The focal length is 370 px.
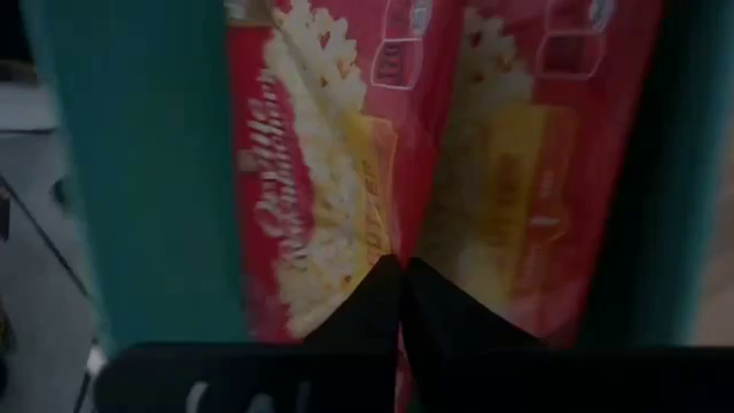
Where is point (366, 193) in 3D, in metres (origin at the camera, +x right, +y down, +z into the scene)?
(-0.001, -0.006, 0.133)

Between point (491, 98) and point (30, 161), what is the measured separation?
300.3 centimetres

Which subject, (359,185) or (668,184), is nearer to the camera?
(668,184)

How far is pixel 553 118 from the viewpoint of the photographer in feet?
0.345

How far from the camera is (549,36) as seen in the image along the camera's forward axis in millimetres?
101

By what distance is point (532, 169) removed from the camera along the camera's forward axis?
11.0cm

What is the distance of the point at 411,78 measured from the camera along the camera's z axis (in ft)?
0.367

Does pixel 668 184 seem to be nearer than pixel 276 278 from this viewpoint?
Yes

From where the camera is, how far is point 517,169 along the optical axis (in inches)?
4.37

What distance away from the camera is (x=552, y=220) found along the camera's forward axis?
0.368 ft

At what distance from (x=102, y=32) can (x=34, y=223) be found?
3.096m

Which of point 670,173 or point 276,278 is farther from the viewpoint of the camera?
point 276,278

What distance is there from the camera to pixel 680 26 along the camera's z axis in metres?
0.095

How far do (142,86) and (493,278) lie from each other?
148 millimetres

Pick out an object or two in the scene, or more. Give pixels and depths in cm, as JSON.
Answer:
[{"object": "popcorn bags", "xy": [343, 161], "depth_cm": 13.8}]

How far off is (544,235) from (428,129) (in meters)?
0.048

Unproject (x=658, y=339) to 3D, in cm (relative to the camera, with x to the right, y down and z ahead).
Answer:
(8.2, 3.6, 10.4)

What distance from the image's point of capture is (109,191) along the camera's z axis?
0.453ft
